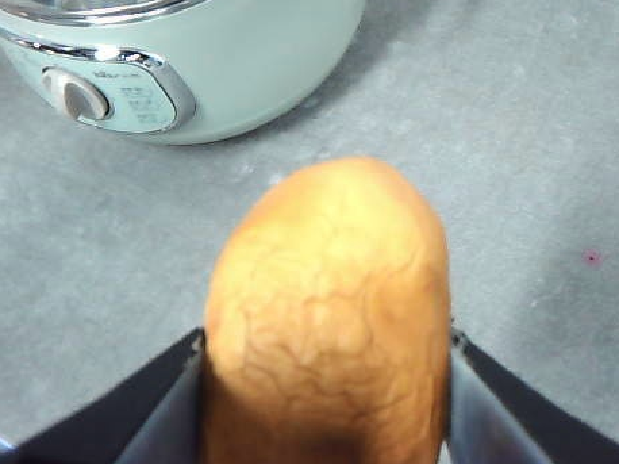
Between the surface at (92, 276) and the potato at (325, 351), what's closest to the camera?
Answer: potato at (325, 351)
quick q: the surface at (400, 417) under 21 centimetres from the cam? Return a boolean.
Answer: true
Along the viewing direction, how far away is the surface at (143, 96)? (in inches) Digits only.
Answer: 13.8
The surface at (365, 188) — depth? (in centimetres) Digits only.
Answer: 11.4
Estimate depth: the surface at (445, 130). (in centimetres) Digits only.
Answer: 40.6
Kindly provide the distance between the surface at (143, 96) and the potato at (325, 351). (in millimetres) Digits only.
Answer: 287
